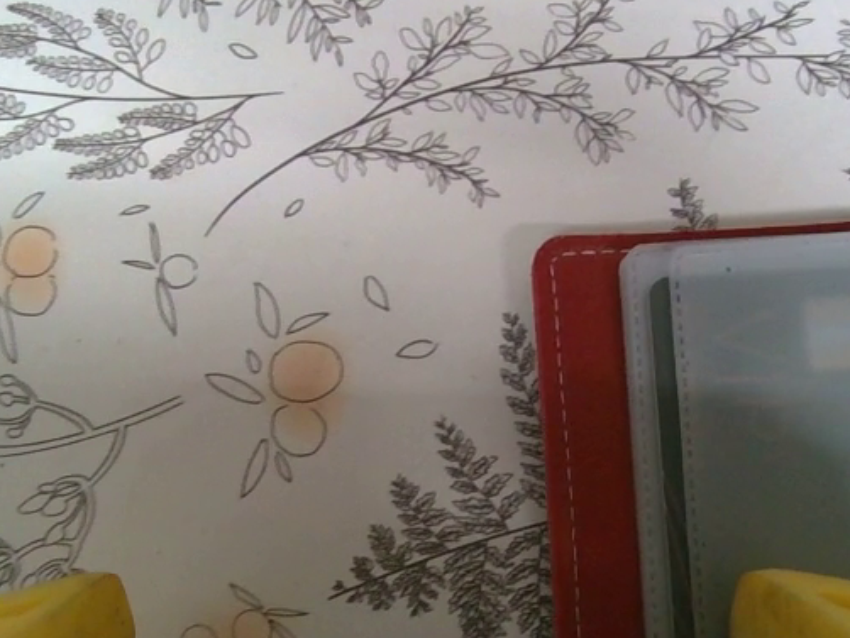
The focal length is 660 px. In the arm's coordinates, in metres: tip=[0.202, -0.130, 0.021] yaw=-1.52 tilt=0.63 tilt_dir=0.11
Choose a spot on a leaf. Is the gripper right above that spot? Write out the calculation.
Leaf: at (224, 383)
Where the gripper would land: (458, 585)
Offset right in the image ≈ -0.040 m
Offset up in the image ≈ 0.034 m
Image right, in the arm's axes = (cos(yaw), sin(yaw)) = (cos(-1.52), sin(-1.52)) = (0.051, -0.999)
Image up, in the arm's axes = (-sin(yaw), cos(yaw)) = (0.999, 0.051)
Move = offset right * image right + offset up * image up = -0.040 * (0.051, -0.999) + 0.034 * (0.999, 0.051) = (0.032, 0.042) m
Goal = tip + move = (0.202, -0.130) + (0.032, 0.042) = (0.234, -0.088) m
Distance to move = sqrt(0.032^2 + 0.042^2) = 0.053 m
Lined up (within 0.02 m)? 0.053 >= 0.02, so no
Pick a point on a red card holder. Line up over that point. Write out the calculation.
Red card holder: at (578, 302)
Where the gripper would land: (458, 585)
Offset right in the image ≈ 0.020 m
Offset up in the image ≈ 0.046 m
Image right, in the arm's axes = (cos(yaw), sin(yaw)) = (cos(-1.52), sin(-1.52)) = (0.051, -0.999)
Image up, in the arm's axes = (-sin(yaw), cos(yaw)) = (0.999, 0.051)
Move = offset right * image right + offset up * image up = 0.020 * (0.051, -0.999) + 0.046 * (0.999, 0.051) = (0.047, -0.018) m
Goal = tip + move = (0.202, -0.130) + (0.047, -0.018) = (0.249, -0.148) m
Distance to move = sqrt(0.047^2 + (-0.018)^2) = 0.050 m
Lined up to begin with (within 0.02 m)? 0.050 >= 0.02, so no
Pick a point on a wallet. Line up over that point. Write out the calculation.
Wallet: at (759, 391)
Where the gripper would land: (458, 585)
Offset right in the image ≈ 0.047 m
Offset up in the image ≈ 0.030 m
Image right, in the arm's axes = (cos(yaw), sin(yaw)) = (cos(-1.52), sin(-1.52)) = (0.051, -0.999)
Image up, in the arm's axes = (-sin(yaw), cos(yaw)) = (0.999, 0.051)
Move = offset right * image right + offset up * image up = 0.047 * (0.051, -0.999) + 0.030 * (0.999, 0.051) = (0.032, -0.045) m
Goal = tip + move = (0.202, -0.130) + (0.032, -0.045) = (0.234, -0.175) m
Distance to move = sqrt(0.032^2 + (-0.045)^2) = 0.055 m
Lined up to begin with (within 0.02 m)? 0.055 >= 0.02, so no
